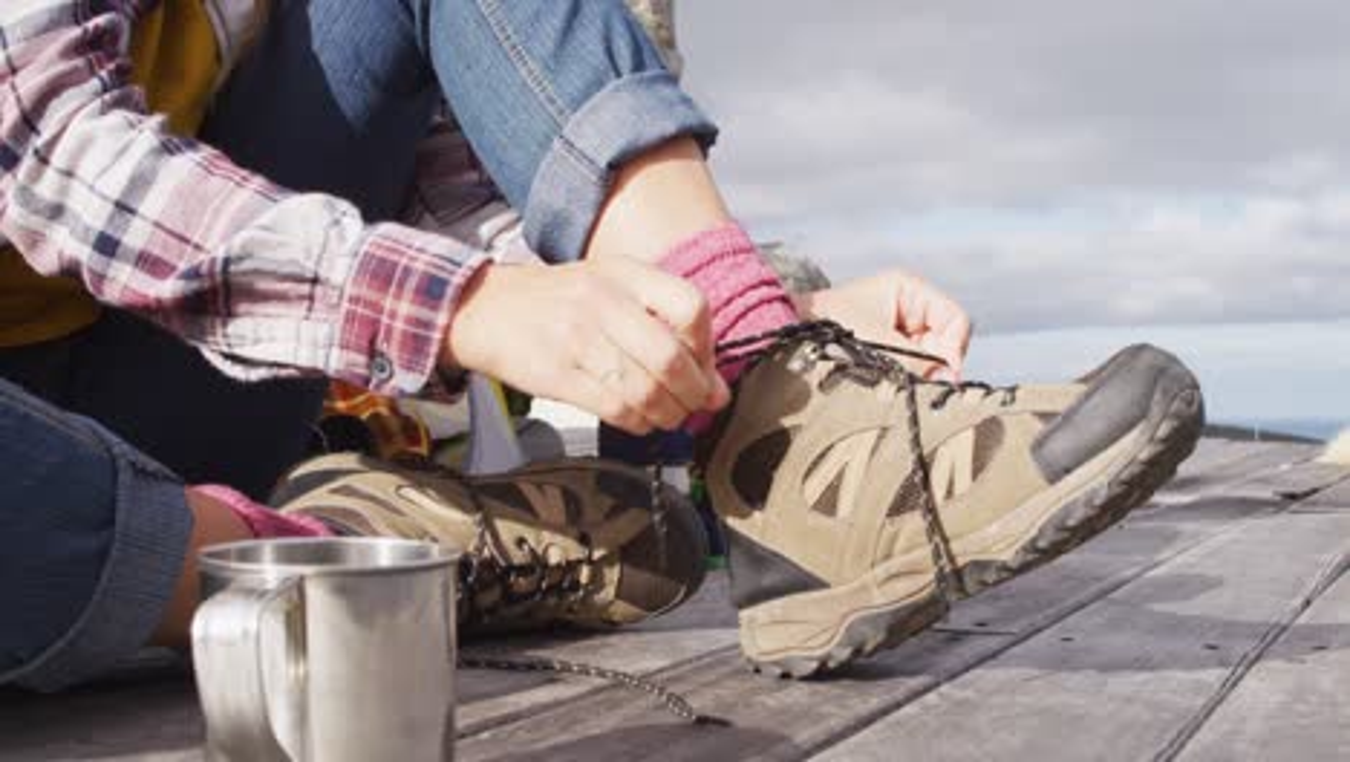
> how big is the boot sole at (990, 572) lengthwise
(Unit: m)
Around 0.26 metres
